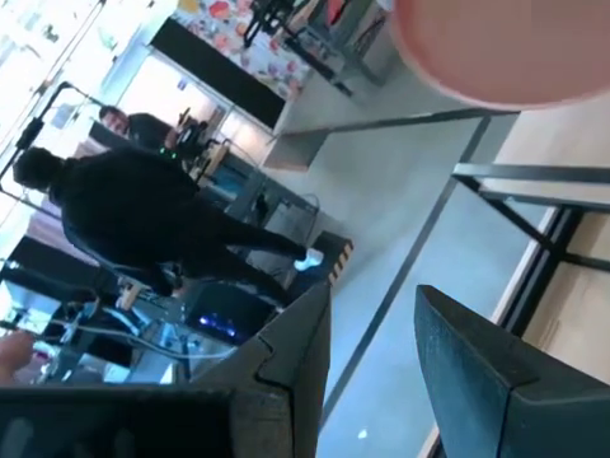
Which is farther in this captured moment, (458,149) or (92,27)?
(92,27)

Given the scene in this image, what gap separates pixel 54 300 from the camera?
10.943 feet

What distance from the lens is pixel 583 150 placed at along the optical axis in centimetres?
27.3

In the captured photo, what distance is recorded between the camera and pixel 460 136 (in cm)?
217.0

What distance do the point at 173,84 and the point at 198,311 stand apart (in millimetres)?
2620

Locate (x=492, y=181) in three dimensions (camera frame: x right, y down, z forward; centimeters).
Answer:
(15.8, -4.0, 33.5)

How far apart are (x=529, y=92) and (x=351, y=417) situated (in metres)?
1.787

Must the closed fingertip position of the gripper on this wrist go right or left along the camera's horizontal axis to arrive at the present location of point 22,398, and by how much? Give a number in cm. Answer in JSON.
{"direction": "left", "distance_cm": 4.4}

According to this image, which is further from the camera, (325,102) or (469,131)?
(325,102)

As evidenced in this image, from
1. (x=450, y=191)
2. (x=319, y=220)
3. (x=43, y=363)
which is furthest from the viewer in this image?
(x=43, y=363)

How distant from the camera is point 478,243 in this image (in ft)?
5.474

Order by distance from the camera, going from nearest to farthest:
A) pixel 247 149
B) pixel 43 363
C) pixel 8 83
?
pixel 43 363 < pixel 8 83 < pixel 247 149

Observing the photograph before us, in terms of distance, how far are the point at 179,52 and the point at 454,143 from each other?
334.4 centimetres

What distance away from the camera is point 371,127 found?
3201 millimetres

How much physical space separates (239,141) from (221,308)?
7.949ft

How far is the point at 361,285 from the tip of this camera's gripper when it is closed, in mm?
2153

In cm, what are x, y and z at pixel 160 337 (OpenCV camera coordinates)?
(-123.7, 93.9, 365.4)

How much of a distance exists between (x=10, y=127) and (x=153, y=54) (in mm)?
1454

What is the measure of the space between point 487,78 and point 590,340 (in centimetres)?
26.0

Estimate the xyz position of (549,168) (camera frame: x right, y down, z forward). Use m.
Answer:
(0.156, -0.039, 0.249)

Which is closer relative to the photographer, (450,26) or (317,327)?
(317,327)

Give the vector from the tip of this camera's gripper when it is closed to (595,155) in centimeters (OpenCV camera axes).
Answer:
(17.9, -7.0, 15.6)

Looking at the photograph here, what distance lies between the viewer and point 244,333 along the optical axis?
293.9 centimetres

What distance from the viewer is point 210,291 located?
2.870 m

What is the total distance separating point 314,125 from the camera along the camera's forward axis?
4453 mm

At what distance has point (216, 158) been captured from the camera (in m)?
3.137

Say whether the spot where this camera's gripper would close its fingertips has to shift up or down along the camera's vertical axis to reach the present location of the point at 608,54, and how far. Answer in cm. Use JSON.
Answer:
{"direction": "up", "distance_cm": 11.4}
